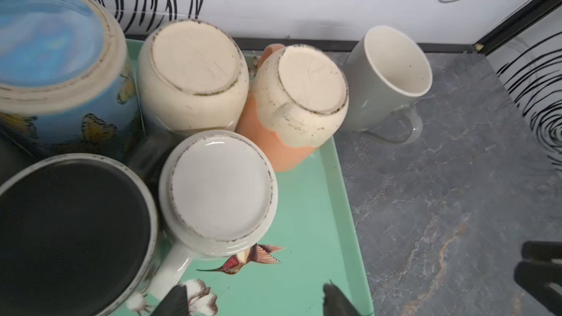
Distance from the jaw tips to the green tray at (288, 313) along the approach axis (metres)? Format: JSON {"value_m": 0.081}
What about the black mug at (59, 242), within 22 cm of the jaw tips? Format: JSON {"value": true}
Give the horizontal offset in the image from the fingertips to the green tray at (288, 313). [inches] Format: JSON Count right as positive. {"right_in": 1.2}
